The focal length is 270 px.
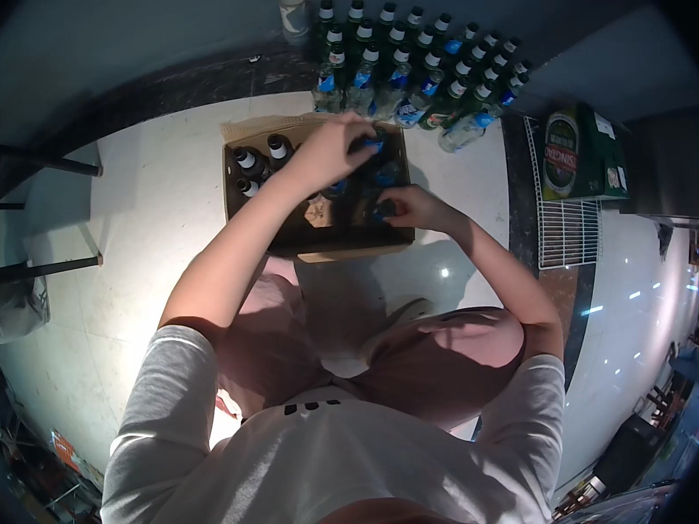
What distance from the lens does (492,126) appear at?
2.343 ft

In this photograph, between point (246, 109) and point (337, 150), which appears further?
point (246, 109)

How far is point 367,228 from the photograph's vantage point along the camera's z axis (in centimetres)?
67.0

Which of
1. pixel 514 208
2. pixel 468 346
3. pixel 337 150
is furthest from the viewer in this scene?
pixel 514 208

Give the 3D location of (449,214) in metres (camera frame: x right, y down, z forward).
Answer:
(0.151, -0.071, 0.380)

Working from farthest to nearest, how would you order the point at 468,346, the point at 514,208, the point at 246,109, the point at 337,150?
the point at 514,208
the point at 246,109
the point at 468,346
the point at 337,150

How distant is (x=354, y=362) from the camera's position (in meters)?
0.755

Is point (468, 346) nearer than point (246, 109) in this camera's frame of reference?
Yes

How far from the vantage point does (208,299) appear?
25.5 centimetres

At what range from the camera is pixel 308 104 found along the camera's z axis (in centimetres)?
65.2

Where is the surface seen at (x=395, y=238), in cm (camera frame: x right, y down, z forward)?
(11.6, -5.8, 66.6)

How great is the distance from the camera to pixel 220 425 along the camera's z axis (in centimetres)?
35.3

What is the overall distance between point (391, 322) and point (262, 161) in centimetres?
54.9

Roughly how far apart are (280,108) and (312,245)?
1.387 ft

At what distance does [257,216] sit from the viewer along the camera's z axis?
0.269 meters

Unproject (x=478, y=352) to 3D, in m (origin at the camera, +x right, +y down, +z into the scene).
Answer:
(0.170, 0.118, 0.307)

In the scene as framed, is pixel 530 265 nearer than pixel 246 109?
No

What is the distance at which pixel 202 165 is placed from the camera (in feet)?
2.159

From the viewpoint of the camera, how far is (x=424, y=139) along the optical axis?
71.4cm

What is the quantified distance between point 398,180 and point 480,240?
190mm

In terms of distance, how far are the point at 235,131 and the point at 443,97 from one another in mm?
475

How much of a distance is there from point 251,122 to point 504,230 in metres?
0.765

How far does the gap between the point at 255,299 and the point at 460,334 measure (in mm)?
286
